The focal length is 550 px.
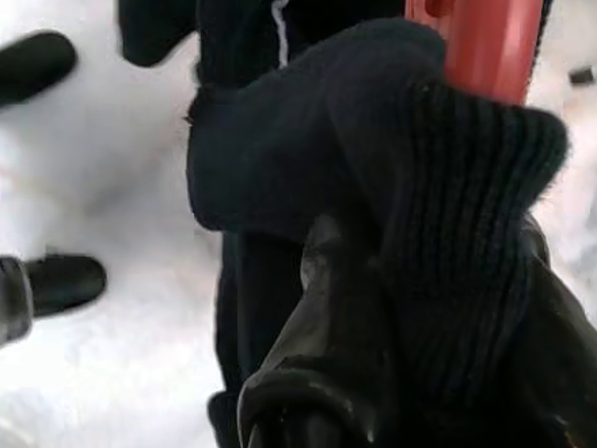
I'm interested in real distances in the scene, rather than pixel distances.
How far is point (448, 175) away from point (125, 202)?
68.3cm

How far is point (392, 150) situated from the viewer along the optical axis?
60mm

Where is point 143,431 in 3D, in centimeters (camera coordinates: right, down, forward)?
(-18.9, 25.2, 69.7)

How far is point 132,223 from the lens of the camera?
0.70m

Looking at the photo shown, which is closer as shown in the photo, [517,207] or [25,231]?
[517,207]

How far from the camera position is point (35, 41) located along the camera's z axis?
0.66 meters

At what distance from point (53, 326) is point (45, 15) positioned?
386 millimetres

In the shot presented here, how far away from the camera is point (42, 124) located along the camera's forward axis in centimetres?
68.1

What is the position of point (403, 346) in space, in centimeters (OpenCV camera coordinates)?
(1.2, 1.4, 6.2)

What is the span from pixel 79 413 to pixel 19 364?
0.298 ft

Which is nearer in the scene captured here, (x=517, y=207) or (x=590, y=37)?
(x=517, y=207)

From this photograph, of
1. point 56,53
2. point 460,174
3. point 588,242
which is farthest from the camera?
point 588,242

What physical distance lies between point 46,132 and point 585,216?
785mm

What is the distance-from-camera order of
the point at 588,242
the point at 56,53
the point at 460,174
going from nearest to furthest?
the point at 460,174 < the point at 56,53 < the point at 588,242

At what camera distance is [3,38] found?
26.65 inches

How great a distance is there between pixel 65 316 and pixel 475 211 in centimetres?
70.2

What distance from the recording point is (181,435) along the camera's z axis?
70.6 cm

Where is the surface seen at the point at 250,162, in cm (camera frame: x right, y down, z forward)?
(-1.0, -1.3, 11.4)

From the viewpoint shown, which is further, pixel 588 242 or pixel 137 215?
pixel 588 242

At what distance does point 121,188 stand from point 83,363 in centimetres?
21.6

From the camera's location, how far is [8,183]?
2.203 feet

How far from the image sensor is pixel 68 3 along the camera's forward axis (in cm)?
69.3

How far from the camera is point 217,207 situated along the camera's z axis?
12.8 centimetres
